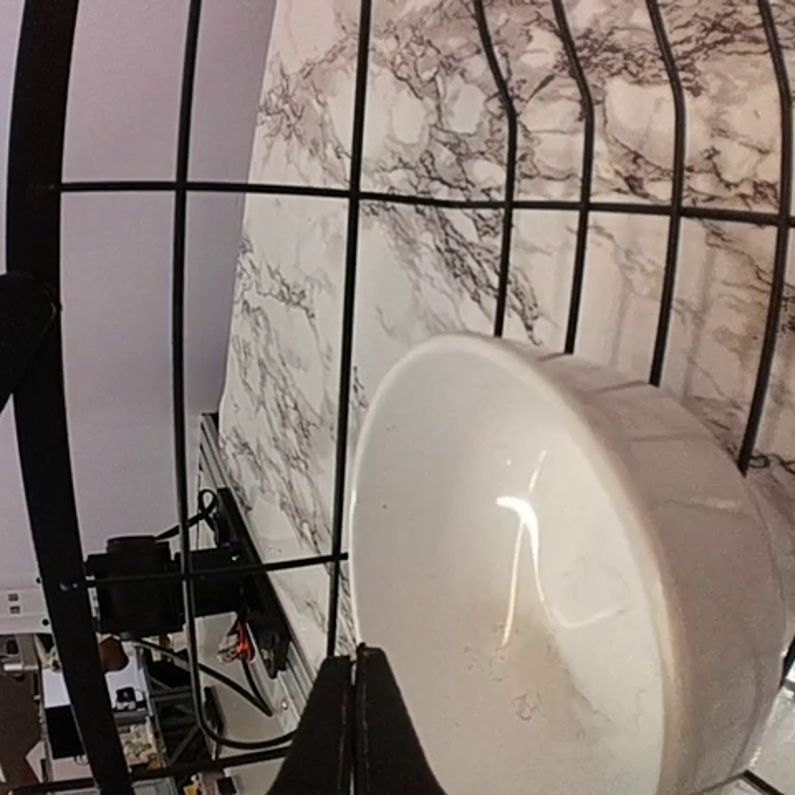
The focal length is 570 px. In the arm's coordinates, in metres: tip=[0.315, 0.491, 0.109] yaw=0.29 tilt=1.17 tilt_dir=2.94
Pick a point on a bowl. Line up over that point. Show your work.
Bowl: pixel (563, 563)
Going straight down, the gripper lands at: (662, 572)
Offset right in the picture ≈ -0.026 m
Offset up in the picture ≈ 0.000 m
Picture right, in the arm's axes = (cos(yaw), sin(yaw)) = (cos(0.29), sin(0.29)) = (0.958, 0.286)
Picture up, in the arm's axes = (-sin(yaw), cos(yaw)) = (-0.286, 0.958)
Move = offset right × picture right + offset up × picture up = -0.026 × (0.958, 0.286) + 0.000 × (-0.286, 0.958) = (-0.025, -0.007) m
New position = tip + move = (0.315, 0.491) + (-0.025, -0.007) = (0.290, 0.484) m
Distance to move = √((-0.025)² + (-0.007)²) = 0.026 m
Already lined up (within 0.02 m)? 0.026 ≥ 0.02, so no
